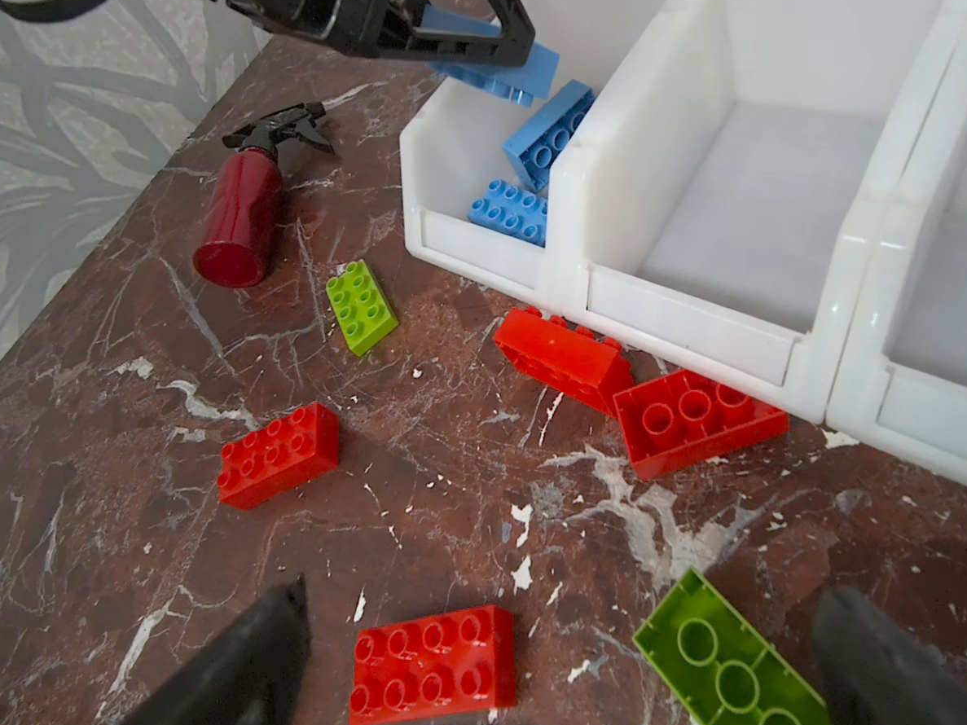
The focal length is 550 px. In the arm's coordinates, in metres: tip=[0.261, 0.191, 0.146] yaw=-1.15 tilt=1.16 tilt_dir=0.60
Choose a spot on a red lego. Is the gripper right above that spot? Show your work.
Red lego: at (435, 665)
Where the gripper would land: (682, 676)
Offset right in the picture ≈ -0.095 m
Offset up in the picture ≈ 0.006 m
Picture right, in the arm's axes = (cos(yaw), sin(yaw)) = (cos(-1.15), sin(-1.15)) = (0.408, -0.913)
Picture up, in the arm's axes = (-sin(yaw), cos(yaw)) = (0.913, 0.408)
Move = offset right × picture right + offset up × picture up = -0.095 × (0.408, -0.913) + 0.006 × (0.913, 0.408) = (-0.033, 0.089) m
New position = tip + move = (0.261, 0.191) + (-0.033, 0.089) = (0.228, 0.280) m
Distance to move = √((-0.033)² + 0.089²) = 0.095 m
Lined up (within 0.02 m)? 0.095 ≥ 0.02, so no
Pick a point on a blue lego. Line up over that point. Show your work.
Blue lego: at (516, 85)
Where the gripper would land: (682, 676)
Offset right in the picture ≈ -0.022 m
Offset up in the picture ≈ 0.190 m
Picture right, in the arm's axes = (cos(yaw), sin(yaw)) = (cos(-1.15), sin(-1.15)) = (0.408, -0.913)
Picture up, in the arm's axes = (-sin(yaw), cos(yaw)) = (0.913, 0.408)
Move = offset right × picture right + offset up × picture up = -0.022 × (0.408, -0.913) + 0.190 × (0.913, 0.408) = (0.164, 0.098) m
New position = tip + move = (0.261, 0.191) + (0.164, 0.098) = (0.425, 0.289) m
Distance to move = √(0.164² + 0.098²) = 0.191 m
Lined up before moving (within 0.02 m)? 0.191 ≥ 0.02, so no
